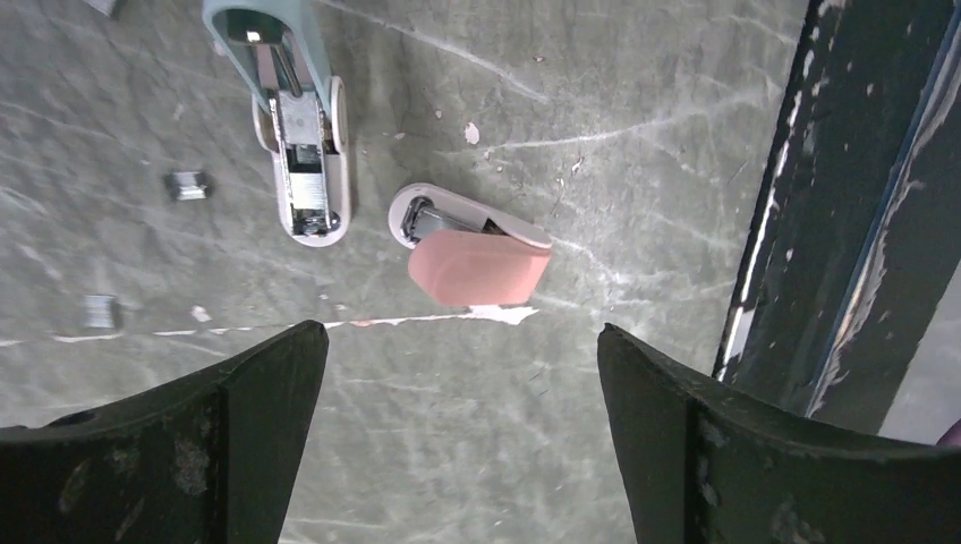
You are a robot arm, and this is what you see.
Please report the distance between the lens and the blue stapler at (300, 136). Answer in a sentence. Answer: I'd estimate 17 cm.
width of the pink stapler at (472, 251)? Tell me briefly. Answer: Somewhere near 7 cm.
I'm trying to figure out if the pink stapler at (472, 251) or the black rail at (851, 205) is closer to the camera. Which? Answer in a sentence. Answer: That's the pink stapler.
